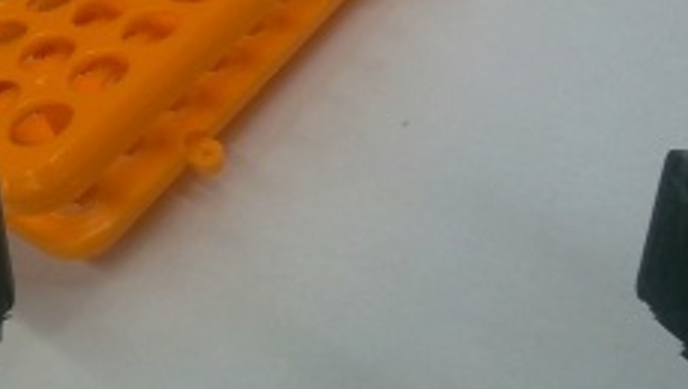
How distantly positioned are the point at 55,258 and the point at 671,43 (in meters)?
0.23

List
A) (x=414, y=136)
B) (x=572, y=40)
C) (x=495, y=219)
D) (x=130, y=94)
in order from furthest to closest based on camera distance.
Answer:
(x=572, y=40) → (x=414, y=136) → (x=495, y=219) → (x=130, y=94)

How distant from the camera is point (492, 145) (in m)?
0.22

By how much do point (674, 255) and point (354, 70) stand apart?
176 mm

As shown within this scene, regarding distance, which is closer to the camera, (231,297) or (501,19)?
(231,297)

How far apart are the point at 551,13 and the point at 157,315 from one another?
18.8 centimetres

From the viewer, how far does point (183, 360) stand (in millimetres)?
173

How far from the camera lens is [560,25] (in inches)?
10.10

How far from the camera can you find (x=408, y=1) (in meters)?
0.27

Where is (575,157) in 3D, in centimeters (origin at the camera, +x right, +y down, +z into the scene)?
(7.2, -1.2, 21.1)

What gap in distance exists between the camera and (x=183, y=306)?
0.605ft

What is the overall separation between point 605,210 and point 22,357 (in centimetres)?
17.2

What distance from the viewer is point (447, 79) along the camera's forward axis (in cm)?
24.1

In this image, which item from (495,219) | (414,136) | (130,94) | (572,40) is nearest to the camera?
(130,94)

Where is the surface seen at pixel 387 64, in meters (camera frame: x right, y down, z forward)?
(0.016, -0.049, 0.248)

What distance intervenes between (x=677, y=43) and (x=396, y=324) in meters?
0.15

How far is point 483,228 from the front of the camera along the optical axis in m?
0.20

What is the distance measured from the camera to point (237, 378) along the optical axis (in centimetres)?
17.0

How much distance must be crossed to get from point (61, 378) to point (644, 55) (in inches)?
8.64

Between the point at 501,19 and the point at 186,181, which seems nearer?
the point at 186,181

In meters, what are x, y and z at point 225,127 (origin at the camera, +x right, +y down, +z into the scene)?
(-0.043, -0.024, 0.231)

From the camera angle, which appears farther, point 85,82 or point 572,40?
point 572,40

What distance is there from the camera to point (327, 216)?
203mm
